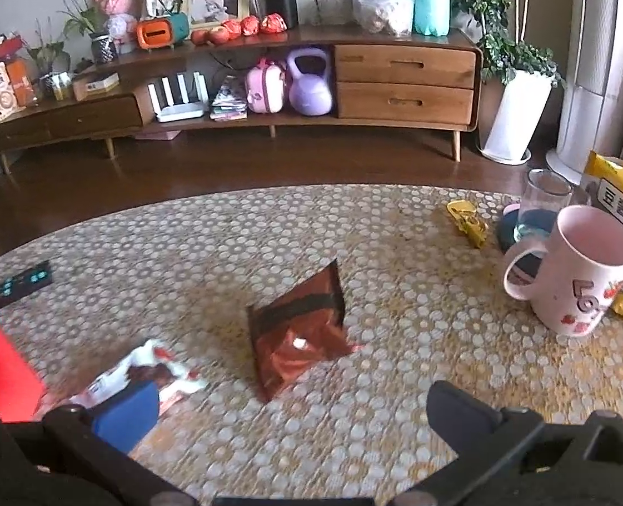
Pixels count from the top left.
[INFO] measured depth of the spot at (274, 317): 1 ft
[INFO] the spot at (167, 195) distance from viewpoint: 5 ft
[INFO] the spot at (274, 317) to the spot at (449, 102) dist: 4 ft
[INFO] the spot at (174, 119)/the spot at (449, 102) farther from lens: the spot at (174, 119)
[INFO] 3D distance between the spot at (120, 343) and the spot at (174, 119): 5 ft
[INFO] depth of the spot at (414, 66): 4 ft
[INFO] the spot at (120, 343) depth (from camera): 1 ft
